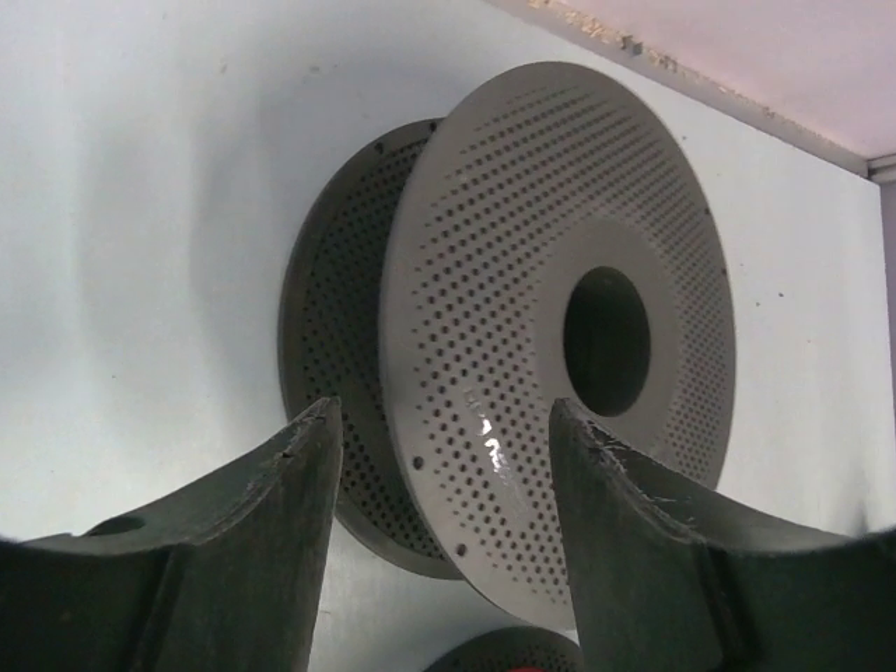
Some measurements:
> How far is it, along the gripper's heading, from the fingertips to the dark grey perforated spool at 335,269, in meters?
0.075 m
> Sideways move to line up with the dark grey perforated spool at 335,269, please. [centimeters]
4.0 cm left
